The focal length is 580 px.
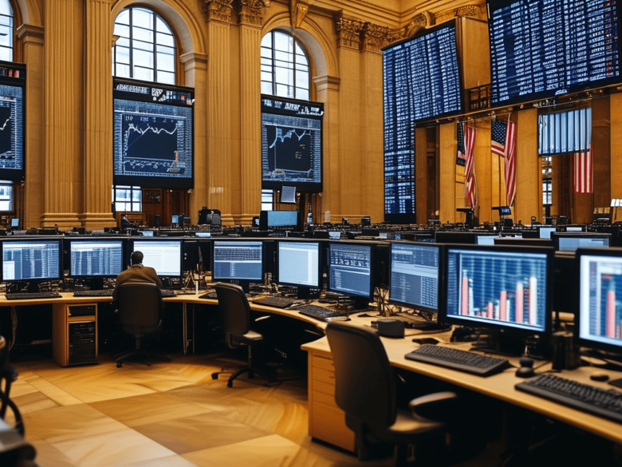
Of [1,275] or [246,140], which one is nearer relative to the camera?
[1,275]

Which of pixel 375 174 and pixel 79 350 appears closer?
pixel 79 350

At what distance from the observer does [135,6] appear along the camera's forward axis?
13.2 m

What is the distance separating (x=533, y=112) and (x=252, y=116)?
6307mm

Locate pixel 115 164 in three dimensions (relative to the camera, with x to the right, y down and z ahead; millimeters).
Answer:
(-4105, -1455, 11989)

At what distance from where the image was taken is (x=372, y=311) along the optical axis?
169 inches

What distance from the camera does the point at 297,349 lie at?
5487 mm

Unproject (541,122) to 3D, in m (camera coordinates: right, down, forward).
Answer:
(4.55, -2.19, 11.81)

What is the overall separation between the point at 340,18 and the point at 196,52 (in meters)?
4.65

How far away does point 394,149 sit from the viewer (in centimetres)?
1525

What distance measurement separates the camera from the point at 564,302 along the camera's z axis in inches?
116

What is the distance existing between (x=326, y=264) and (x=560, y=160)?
14.8m

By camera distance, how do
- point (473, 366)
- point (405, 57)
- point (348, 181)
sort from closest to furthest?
point (473, 366) < point (405, 57) < point (348, 181)

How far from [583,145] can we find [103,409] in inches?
398

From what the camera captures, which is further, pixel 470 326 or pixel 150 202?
pixel 150 202

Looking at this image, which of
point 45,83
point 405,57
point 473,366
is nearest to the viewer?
point 473,366

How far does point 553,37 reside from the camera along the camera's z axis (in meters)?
10.4

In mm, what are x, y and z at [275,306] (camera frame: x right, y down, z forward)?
(-288, 584, 4683)

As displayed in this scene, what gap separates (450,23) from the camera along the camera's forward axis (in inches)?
497

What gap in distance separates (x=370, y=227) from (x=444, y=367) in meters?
8.23

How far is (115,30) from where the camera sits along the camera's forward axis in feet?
42.1

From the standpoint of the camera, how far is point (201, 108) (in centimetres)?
1347

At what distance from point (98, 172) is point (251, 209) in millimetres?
3820
